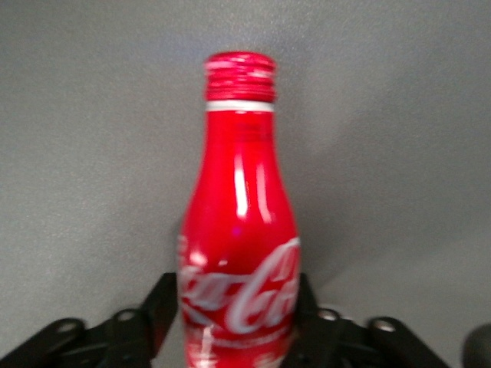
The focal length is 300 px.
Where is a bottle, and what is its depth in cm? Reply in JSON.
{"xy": [240, 208], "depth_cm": 11.7}
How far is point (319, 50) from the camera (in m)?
0.139
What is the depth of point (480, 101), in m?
0.145
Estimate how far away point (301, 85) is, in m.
0.141
